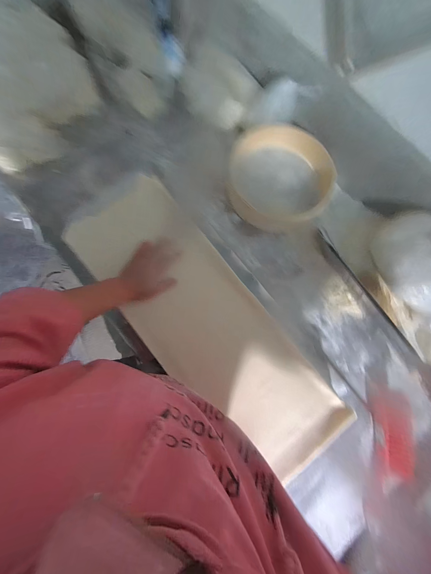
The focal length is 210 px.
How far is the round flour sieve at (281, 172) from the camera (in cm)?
64.4
